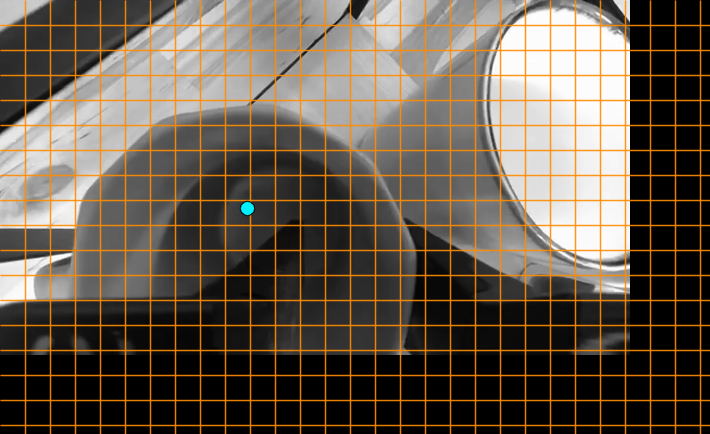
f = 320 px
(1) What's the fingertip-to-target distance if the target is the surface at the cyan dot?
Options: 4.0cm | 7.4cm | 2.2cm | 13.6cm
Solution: 4.0cm
